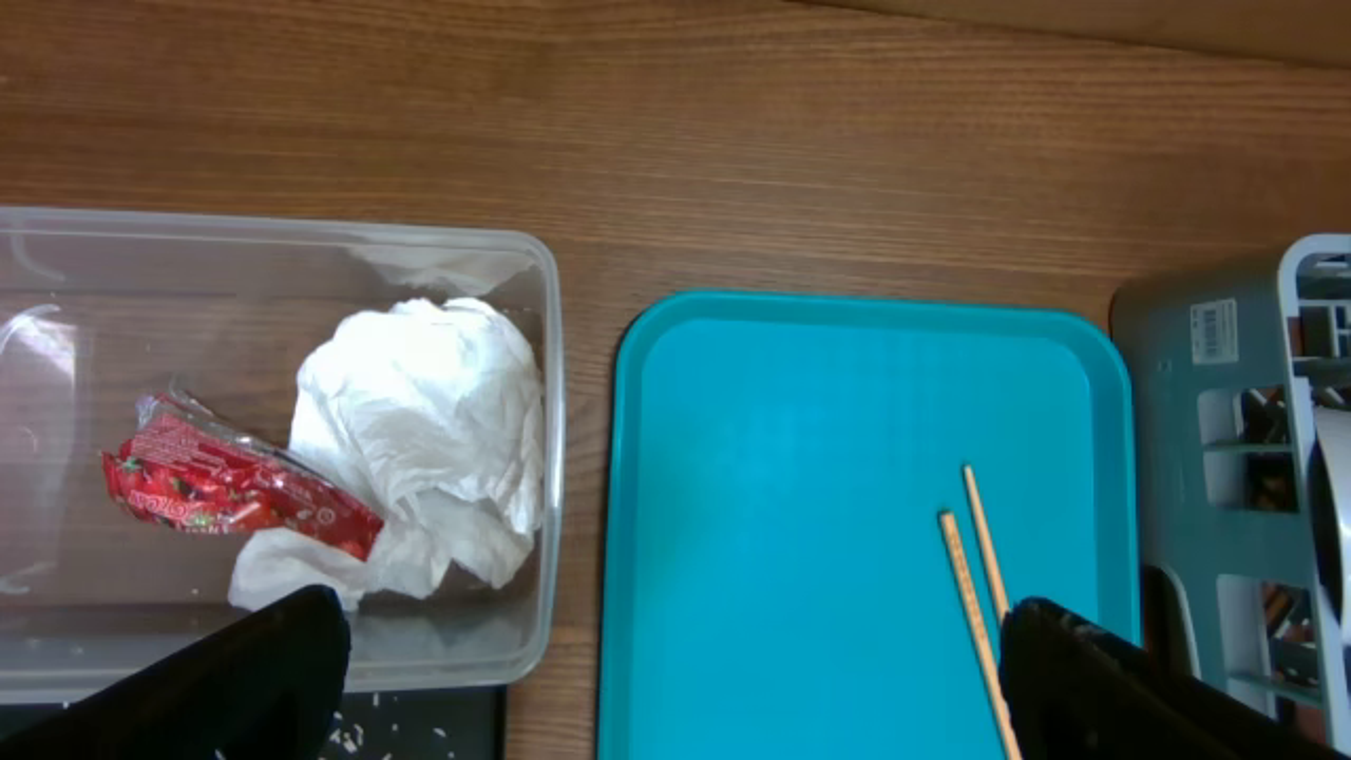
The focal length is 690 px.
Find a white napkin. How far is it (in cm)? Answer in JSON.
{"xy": [419, 404], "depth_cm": 34.7}
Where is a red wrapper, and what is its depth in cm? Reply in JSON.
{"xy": [199, 478], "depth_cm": 32.3}
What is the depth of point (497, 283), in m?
0.344
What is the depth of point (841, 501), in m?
0.392
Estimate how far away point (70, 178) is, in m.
0.364
